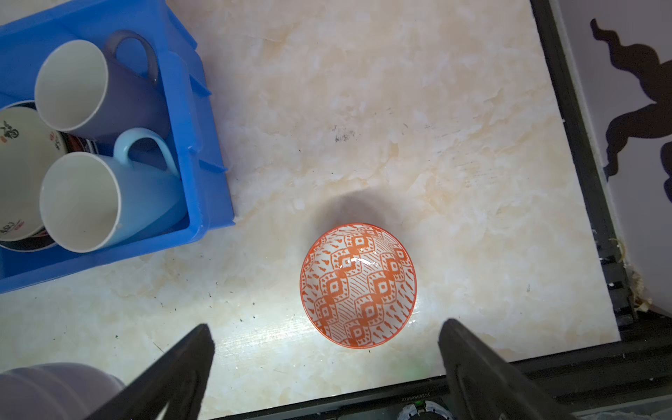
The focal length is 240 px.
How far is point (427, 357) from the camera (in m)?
0.285
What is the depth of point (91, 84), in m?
0.265
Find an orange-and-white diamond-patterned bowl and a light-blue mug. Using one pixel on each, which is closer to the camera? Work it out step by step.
Orange-and-white diamond-patterned bowl: at (358, 272), depth ≈ 28.5 cm
Light-blue mug: at (108, 198), depth ≈ 24.8 cm
Depths: 24.8 < 28.5
Closer to the camera: light-blue mug
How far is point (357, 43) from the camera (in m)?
0.306
